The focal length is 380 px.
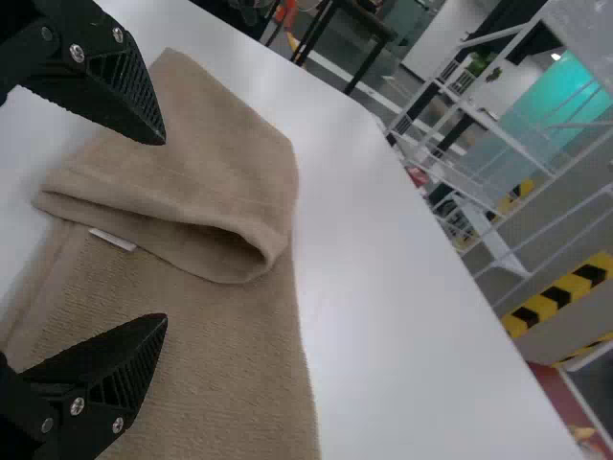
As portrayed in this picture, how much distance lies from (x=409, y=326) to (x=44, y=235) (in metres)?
0.313

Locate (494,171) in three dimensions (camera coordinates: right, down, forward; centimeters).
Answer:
(111.7, -34.6, 228.2)

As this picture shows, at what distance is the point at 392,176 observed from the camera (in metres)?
0.673

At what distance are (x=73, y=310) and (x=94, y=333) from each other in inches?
0.67

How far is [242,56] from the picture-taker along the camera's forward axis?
67.9 centimetres

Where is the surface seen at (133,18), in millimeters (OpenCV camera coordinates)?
(-248, -294, 524)

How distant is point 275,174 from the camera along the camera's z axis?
1.150ft

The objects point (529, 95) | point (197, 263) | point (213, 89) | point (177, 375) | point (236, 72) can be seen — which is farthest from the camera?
point (529, 95)

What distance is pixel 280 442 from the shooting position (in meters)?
0.197

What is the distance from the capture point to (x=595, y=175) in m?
1.929

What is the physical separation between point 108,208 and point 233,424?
15.9cm

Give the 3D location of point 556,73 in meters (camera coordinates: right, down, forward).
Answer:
(1.533, -0.969, 2.336)

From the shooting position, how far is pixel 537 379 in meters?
2.300

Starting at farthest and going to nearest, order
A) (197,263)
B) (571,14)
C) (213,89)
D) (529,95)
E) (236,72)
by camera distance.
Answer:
(529,95)
(571,14)
(236,72)
(213,89)
(197,263)

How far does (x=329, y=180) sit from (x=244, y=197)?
22.0 cm

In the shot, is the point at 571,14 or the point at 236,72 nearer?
the point at 236,72

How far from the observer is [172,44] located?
0.535 metres

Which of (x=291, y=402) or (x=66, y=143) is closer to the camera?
(x=291, y=402)

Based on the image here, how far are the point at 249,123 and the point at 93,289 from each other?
245mm

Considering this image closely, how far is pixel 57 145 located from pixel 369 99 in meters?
5.473

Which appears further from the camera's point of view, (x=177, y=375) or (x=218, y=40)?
(x=218, y=40)

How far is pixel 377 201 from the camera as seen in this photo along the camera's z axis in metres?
0.556

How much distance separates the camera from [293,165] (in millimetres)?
384
